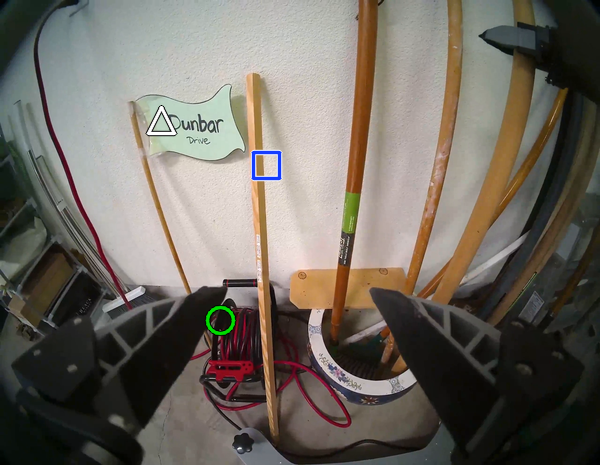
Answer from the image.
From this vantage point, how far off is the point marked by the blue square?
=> 52.5 cm
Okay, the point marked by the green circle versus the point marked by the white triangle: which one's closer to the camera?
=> the point marked by the white triangle
